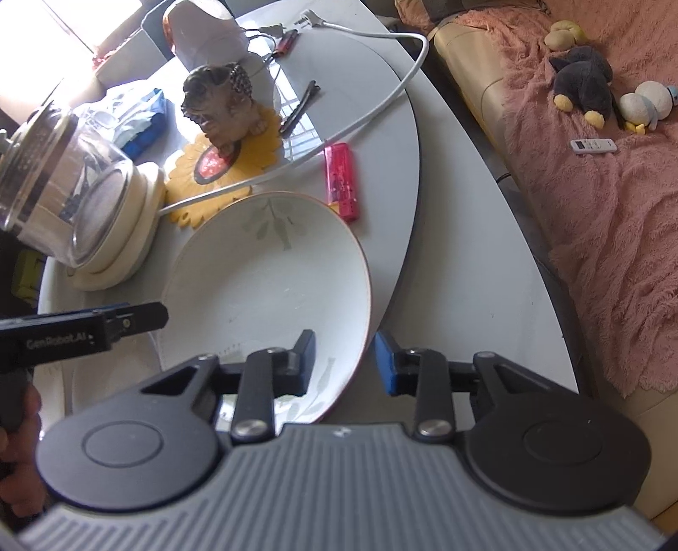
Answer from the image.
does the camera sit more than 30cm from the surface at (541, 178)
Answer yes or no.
Yes.
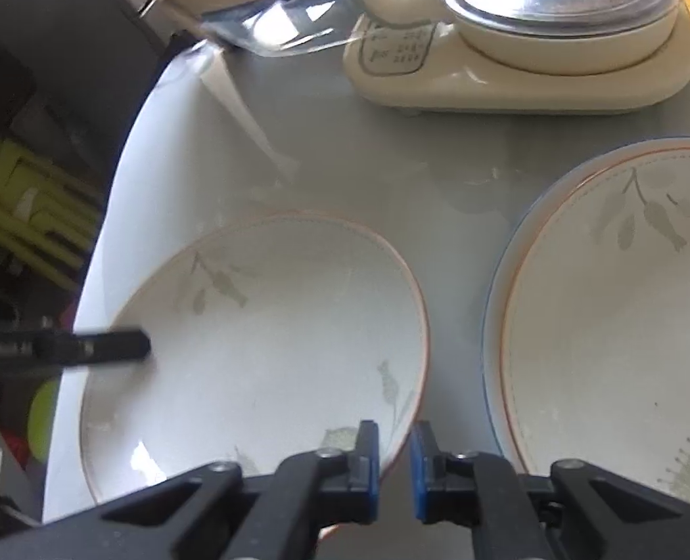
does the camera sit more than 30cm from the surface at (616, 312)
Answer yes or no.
No.
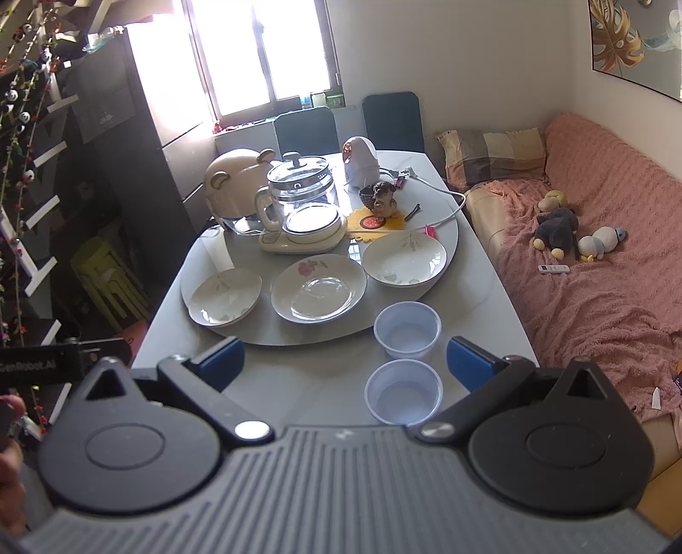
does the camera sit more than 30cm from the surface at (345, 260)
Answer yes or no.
Yes.
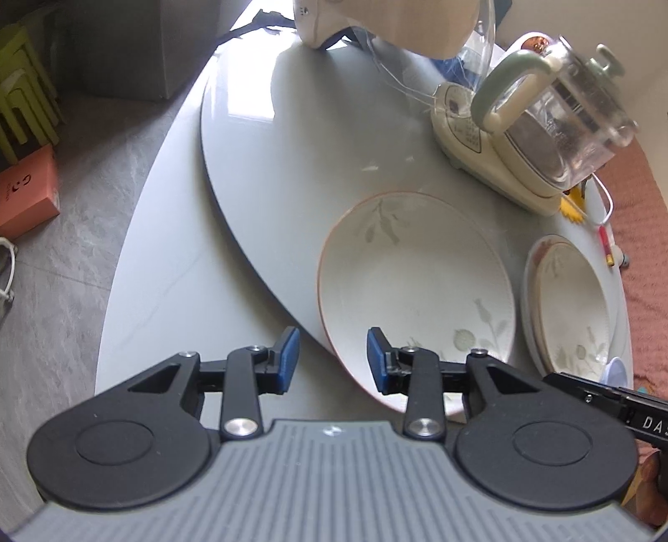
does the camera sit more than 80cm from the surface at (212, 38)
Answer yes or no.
Yes.
